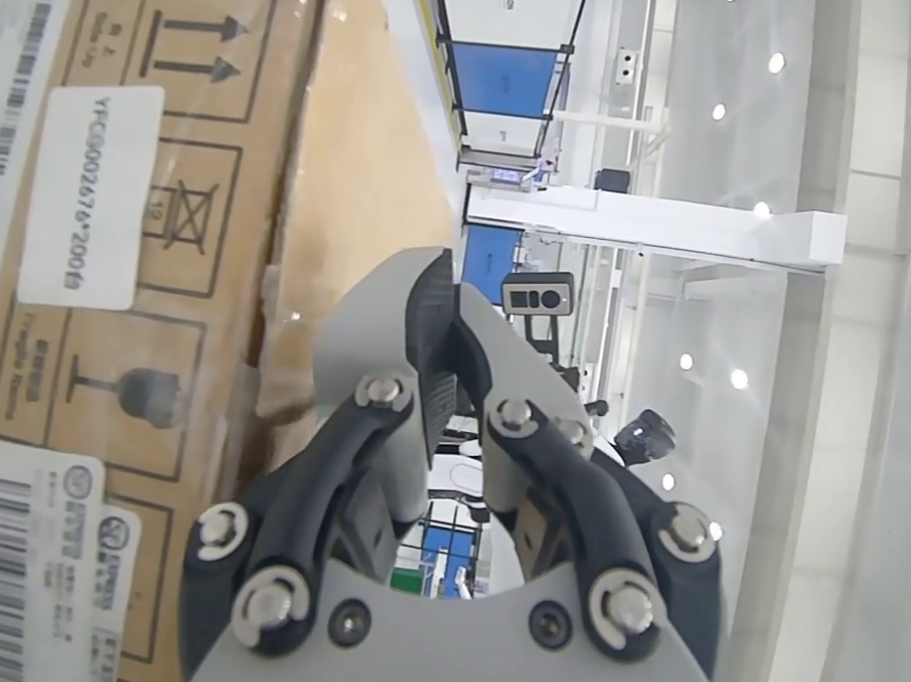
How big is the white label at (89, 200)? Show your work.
Real size ≈ 5.0 cm
Edges: (73, 306), (107, 86)
Size in pixels = √((107 - 73)² + (306 - 86)²) = 223 px
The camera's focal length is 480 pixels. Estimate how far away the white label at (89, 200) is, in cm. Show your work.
Distance from the camera = focal length × real size / size in pixels = 480 × 5.0 / 223 = 10.8 cm
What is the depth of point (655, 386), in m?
5.553
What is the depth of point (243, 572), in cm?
6.7
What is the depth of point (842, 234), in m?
3.739
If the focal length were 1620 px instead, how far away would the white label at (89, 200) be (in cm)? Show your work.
Distance from the camera = focal length × real size / size in pixels = 1620 × 5.0 / 223 = 36.3 cm
